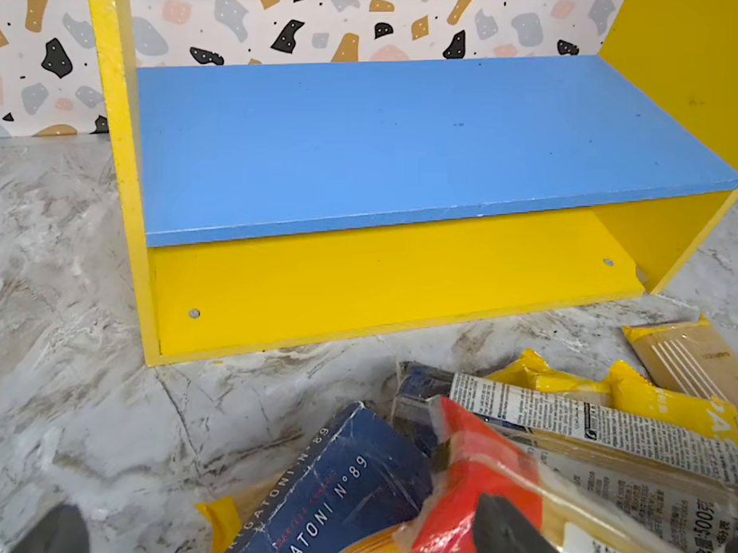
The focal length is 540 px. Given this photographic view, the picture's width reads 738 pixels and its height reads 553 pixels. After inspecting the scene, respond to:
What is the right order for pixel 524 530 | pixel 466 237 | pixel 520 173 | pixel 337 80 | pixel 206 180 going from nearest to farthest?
pixel 524 530, pixel 206 180, pixel 520 173, pixel 337 80, pixel 466 237

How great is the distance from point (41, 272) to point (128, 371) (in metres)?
0.135

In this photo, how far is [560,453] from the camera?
0.369 metres

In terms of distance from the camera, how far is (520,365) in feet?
1.577

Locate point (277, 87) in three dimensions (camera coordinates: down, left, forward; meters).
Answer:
(-0.156, 0.083, 0.460)

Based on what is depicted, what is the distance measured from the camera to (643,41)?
0.563 metres

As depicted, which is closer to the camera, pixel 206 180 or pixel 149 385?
pixel 206 180

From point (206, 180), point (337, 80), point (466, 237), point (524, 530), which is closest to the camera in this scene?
point (524, 530)

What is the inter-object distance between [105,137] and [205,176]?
321mm

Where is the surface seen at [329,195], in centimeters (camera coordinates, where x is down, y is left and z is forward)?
(-5.4, 3.2, 38.4)

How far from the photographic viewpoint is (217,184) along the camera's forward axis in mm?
368

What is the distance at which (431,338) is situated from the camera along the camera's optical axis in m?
0.509

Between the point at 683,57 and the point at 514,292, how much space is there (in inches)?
9.82

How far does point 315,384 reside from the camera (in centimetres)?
45.2

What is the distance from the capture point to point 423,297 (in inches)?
20.62

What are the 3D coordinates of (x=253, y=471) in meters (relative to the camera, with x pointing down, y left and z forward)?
(0.132, 0.088, 0.397)

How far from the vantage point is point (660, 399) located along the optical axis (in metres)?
0.418

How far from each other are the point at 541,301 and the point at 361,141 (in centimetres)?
24.0

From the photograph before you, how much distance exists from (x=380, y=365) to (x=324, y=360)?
49mm

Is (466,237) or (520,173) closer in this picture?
(520,173)

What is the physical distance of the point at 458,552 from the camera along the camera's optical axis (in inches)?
9.84

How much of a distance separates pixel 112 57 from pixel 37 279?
0.965 feet

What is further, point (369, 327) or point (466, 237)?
point (466, 237)
